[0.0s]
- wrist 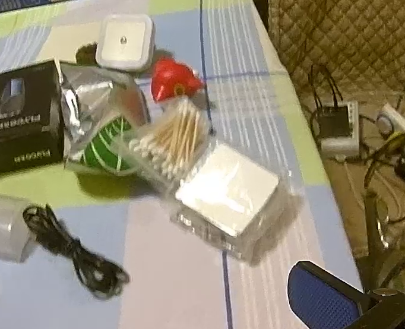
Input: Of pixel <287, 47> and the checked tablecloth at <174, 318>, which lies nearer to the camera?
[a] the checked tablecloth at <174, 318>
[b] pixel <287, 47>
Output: a
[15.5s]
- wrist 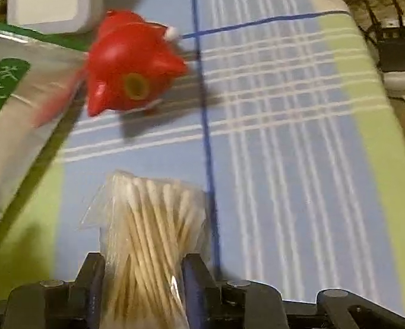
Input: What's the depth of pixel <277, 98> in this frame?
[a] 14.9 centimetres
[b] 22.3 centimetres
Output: b
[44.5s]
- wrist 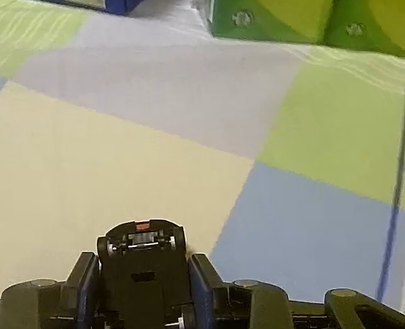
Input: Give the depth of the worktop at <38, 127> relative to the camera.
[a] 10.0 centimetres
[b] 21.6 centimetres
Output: b
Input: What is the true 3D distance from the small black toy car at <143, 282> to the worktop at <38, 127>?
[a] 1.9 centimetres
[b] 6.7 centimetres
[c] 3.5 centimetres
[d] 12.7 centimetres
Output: d
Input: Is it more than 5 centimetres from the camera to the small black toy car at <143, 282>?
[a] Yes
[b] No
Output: a
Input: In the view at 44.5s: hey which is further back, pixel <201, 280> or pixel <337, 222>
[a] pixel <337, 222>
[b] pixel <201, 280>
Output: a
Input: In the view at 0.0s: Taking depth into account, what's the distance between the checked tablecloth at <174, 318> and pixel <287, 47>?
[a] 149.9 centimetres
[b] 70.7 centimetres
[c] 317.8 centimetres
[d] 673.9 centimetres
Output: b
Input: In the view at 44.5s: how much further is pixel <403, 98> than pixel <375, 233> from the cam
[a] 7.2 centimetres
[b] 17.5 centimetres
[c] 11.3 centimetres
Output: a
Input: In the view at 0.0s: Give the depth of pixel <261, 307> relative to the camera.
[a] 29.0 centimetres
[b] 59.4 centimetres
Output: a
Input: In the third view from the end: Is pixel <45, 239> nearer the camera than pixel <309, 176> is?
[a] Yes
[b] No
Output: a
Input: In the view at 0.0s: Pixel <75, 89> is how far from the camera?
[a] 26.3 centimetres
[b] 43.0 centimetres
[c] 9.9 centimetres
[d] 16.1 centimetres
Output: b
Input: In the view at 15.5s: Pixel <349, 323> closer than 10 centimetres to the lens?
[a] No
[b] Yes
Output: b
